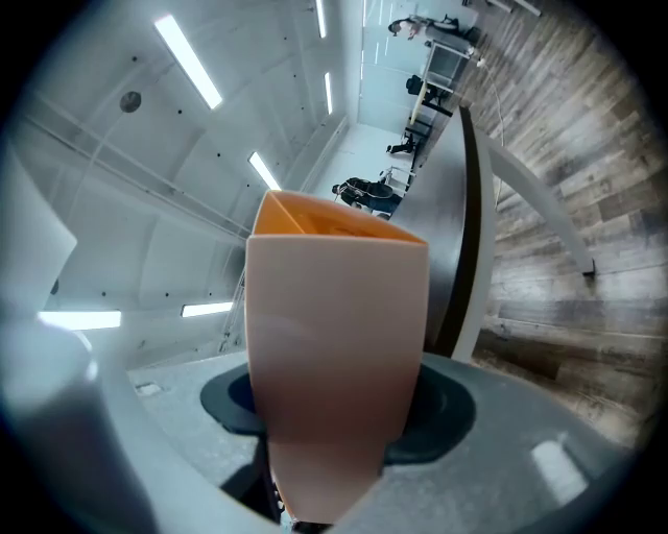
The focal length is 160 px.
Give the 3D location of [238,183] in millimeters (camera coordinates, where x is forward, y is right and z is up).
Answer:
(2945, -2116, 1877)

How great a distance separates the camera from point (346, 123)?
447.7 cm

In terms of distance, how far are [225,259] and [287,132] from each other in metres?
3.808

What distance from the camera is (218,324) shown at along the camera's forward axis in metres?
3.363

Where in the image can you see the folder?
(339, 344)

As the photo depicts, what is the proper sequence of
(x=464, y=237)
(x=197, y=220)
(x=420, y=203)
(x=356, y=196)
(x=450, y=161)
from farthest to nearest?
1. (x=356, y=196)
2. (x=197, y=220)
3. (x=420, y=203)
4. (x=450, y=161)
5. (x=464, y=237)

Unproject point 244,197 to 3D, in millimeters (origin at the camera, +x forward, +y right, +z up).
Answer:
(3306, -2134, 1676)

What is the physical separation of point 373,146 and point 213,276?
6.097 m

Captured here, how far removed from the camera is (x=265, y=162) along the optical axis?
11.192 feet

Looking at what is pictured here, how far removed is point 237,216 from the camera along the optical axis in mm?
3306

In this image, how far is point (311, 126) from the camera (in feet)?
14.264

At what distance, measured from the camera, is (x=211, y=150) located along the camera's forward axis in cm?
196.9

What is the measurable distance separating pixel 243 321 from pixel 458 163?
17.385ft

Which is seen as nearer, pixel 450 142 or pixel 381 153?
pixel 450 142

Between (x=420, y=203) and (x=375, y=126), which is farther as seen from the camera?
(x=375, y=126)

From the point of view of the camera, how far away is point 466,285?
0.134 m

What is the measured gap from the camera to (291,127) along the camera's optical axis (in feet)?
11.808

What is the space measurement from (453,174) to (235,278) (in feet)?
15.051
